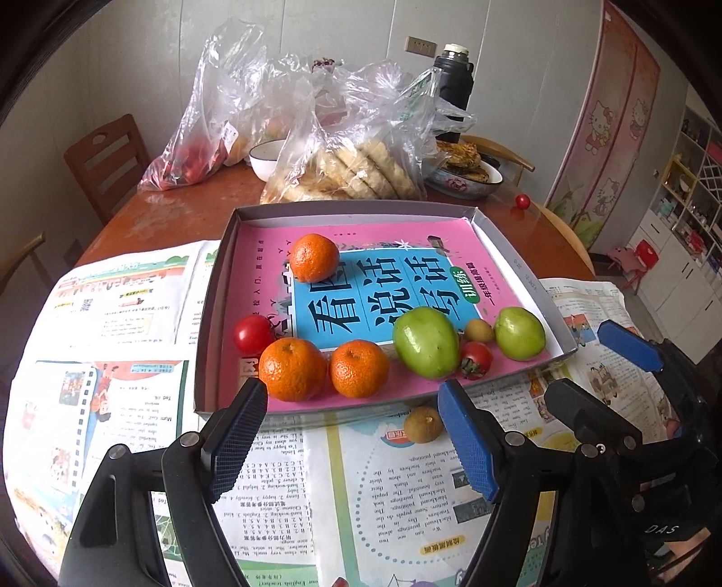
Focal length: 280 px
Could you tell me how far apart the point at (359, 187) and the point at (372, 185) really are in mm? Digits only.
15
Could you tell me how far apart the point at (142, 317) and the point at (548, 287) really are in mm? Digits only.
470
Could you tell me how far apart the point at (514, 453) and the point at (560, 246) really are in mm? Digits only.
491
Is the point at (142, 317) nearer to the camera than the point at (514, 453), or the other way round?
point at (514, 453)
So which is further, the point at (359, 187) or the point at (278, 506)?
point at (359, 187)
